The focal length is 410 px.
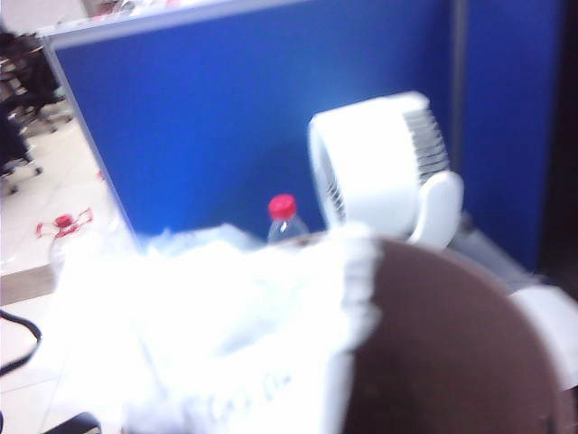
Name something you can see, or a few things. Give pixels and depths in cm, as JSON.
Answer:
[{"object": "white fan", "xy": [387, 173], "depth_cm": 50.8}, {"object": "red-capped bottle", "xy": [284, 217], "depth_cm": 52.4}]

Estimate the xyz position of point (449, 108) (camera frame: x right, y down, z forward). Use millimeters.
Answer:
(273, -190, 727)

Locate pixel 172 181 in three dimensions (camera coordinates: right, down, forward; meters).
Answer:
(-0.199, -0.056, 0.676)

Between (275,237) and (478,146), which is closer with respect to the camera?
(275,237)

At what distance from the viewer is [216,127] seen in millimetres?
648

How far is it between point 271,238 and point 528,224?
14.57 inches

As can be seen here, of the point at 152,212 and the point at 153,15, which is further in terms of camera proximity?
the point at 152,212

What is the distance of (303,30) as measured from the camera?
1.996 ft

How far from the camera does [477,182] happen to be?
2.315 feet

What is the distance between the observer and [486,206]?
0.699m

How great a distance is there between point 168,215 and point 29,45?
3.206 meters

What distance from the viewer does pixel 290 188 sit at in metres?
0.732

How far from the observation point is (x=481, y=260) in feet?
2.187

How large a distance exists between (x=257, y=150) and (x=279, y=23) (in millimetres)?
194

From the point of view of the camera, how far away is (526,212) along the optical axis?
1.939 ft

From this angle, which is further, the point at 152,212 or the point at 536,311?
the point at 152,212

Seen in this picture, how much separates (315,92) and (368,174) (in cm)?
21.7

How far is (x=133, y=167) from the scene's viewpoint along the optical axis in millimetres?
649
